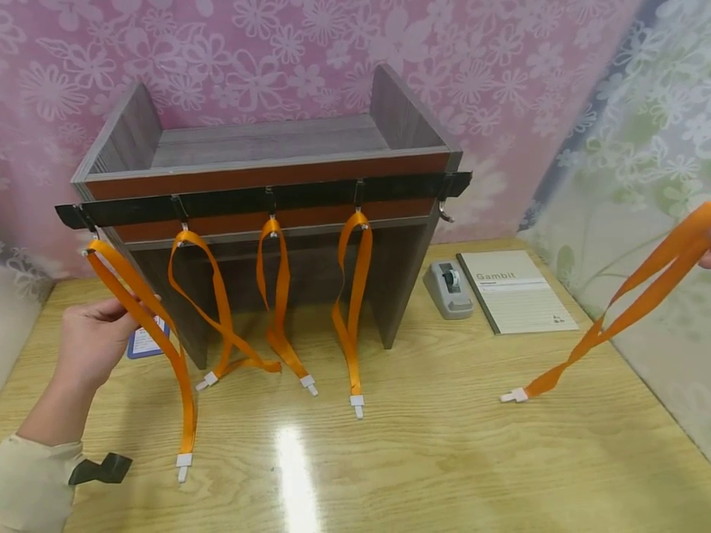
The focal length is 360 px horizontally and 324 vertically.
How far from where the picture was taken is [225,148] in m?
0.446

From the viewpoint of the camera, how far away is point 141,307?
362 mm

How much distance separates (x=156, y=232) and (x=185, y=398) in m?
0.308

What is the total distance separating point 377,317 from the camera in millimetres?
633

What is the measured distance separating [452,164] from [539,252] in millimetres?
561

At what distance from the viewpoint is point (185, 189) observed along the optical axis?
277mm

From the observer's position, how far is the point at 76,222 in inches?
10.87

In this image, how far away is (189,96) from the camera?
1.467 feet

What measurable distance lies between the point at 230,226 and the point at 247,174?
10.1cm

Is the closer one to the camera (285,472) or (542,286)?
(285,472)

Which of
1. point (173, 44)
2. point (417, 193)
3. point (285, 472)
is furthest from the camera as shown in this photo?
point (285, 472)

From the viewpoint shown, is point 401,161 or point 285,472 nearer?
point 401,161

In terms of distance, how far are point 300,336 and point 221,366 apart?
146 millimetres

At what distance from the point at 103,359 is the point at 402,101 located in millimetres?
435

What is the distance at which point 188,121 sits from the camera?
1.561ft

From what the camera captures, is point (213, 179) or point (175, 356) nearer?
point (213, 179)

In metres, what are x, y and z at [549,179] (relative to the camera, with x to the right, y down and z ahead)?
(0.357, -0.181, 0.722)

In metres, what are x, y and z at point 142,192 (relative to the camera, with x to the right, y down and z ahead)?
(-0.174, -0.068, 0.272)

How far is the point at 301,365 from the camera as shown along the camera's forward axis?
1.872 ft

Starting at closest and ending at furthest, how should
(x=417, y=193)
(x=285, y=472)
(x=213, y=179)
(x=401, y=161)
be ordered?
(x=213, y=179)
(x=401, y=161)
(x=417, y=193)
(x=285, y=472)

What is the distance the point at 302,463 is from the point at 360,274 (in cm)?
30.2

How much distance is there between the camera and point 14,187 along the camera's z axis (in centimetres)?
47.4

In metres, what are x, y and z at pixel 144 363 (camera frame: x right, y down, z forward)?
(-0.351, 0.181, 0.552)
